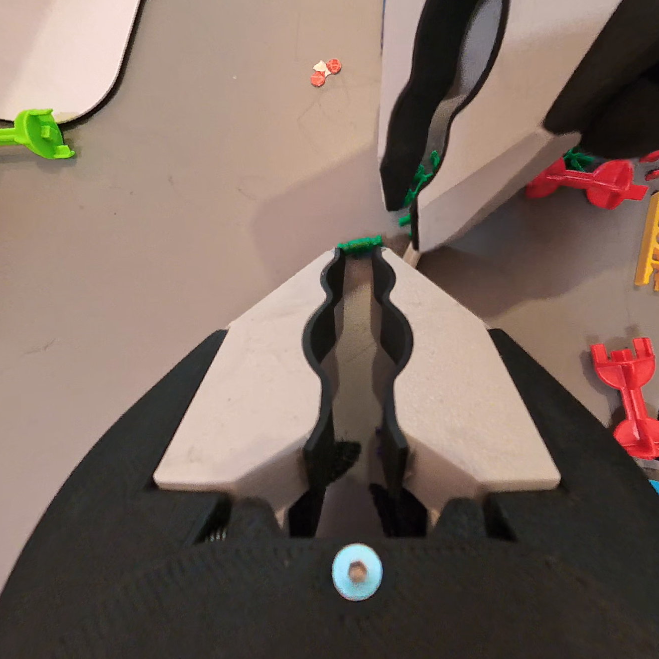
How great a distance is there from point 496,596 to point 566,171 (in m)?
0.145

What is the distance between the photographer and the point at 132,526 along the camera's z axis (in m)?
0.063

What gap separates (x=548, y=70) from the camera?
70 mm

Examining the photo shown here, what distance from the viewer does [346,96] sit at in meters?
0.161

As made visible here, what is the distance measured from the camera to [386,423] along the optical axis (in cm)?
7.6

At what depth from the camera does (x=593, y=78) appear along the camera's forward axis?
0.063 meters

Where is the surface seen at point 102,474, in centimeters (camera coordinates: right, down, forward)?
(-3.6, 2.2, 7.0)

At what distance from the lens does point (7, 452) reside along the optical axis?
170mm

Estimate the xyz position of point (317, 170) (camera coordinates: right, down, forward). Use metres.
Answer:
(-0.004, -0.067, 0.162)

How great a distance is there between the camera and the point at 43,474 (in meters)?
0.168

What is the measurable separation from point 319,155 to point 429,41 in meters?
0.071

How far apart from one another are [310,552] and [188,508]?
0.069 ft

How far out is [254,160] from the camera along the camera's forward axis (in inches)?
6.49

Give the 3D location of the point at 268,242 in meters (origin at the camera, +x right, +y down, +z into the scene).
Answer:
(-0.023, -0.037, 0.163)

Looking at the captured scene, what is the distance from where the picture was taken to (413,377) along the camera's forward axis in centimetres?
8.2
